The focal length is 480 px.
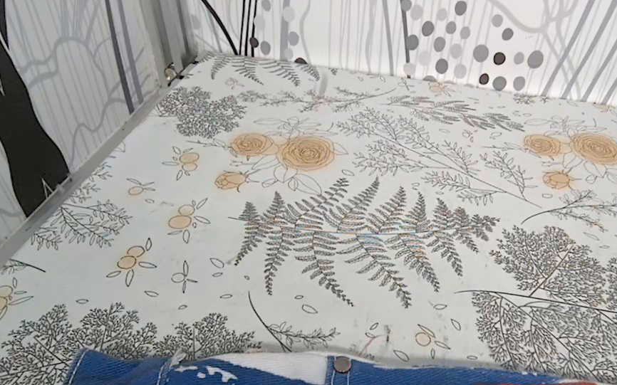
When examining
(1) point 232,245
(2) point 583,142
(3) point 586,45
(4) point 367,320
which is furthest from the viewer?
(3) point 586,45

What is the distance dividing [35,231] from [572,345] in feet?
0.97

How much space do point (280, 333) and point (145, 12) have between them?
13.54 inches

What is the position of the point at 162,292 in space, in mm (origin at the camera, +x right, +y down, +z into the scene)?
(-74, 49, 254)

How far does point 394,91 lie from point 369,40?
0.07 m

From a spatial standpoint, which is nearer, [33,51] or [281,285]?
[281,285]

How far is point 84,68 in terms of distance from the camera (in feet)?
1.35

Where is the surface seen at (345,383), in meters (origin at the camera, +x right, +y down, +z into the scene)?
(0.017, 0.079, 0.208)

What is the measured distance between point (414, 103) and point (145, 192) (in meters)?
0.22

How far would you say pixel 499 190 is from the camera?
0.31m

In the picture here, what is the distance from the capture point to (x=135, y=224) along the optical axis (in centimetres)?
29.2

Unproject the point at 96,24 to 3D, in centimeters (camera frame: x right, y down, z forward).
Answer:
(-16.9, -12.6, 41.6)

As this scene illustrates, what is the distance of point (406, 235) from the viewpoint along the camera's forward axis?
0.927 ft

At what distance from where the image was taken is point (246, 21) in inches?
18.94

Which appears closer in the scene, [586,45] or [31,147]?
[31,147]

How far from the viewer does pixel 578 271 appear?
26.0cm

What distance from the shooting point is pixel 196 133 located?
364mm

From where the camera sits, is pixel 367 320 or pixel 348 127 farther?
pixel 348 127

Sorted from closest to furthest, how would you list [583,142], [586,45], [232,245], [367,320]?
[367,320], [232,245], [583,142], [586,45]

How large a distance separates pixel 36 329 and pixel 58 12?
237mm

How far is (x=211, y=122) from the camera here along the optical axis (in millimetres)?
374

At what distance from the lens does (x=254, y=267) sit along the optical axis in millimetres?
265

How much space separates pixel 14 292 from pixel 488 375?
0.23 metres
